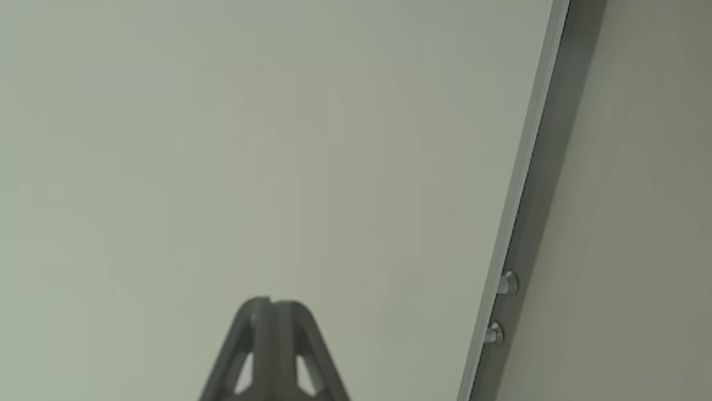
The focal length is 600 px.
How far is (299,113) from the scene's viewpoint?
2.308 ft

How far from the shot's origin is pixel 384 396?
2.988 ft

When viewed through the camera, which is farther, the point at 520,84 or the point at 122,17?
the point at 520,84

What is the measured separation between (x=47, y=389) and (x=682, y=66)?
84.3 centimetres

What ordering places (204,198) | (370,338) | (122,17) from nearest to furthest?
(122,17)
(204,198)
(370,338)

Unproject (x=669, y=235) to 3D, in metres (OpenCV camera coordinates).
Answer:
(0.316, 0.038, 0.669)

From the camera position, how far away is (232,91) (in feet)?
2.213

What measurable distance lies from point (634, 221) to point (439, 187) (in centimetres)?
21.6

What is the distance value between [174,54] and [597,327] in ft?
1.931

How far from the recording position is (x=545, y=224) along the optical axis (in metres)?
0.884

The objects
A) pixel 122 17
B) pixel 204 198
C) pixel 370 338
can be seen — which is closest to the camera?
pixel 122 17

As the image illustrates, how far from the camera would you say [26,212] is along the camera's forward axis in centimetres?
65.9

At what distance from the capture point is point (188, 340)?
30.90 inches

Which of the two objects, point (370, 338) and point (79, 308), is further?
point (370, 338)

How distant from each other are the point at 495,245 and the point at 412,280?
0.119m

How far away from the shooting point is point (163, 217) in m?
0.708

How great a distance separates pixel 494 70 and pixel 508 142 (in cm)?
9.3

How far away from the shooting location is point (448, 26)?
0.710 metres

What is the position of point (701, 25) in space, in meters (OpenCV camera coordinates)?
(0.323, -0.163, 0.643)

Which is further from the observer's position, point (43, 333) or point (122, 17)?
point (43, 333)

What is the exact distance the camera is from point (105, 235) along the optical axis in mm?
697

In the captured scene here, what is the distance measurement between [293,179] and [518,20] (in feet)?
0.997

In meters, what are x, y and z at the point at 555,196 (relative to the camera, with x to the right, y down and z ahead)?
(0.262, -0.003, 0.864)
